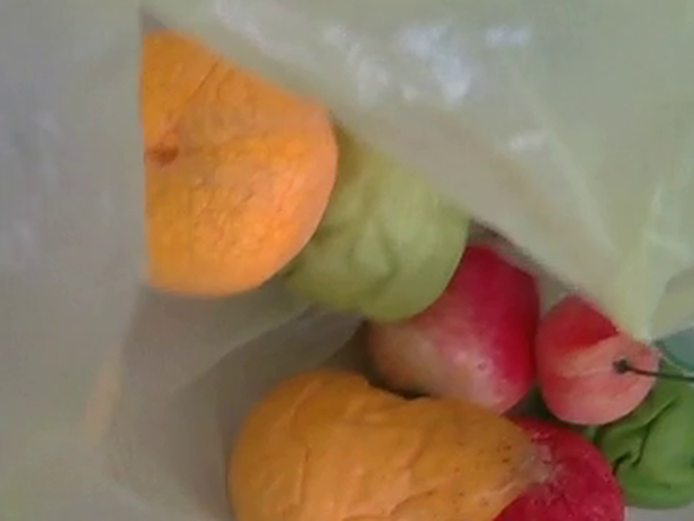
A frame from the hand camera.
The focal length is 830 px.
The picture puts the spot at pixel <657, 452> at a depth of 11.2 inches.
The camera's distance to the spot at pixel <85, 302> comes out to 8.5 inches.
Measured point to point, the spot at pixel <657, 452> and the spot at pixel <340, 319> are 4.6 inches apart.
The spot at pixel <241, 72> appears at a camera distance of 6.8 inches.
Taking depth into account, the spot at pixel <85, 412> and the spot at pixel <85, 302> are 1.2 inches apart.
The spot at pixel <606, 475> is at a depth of 10.4 inches.
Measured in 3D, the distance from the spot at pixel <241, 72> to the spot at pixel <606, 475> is 6.9 inches.
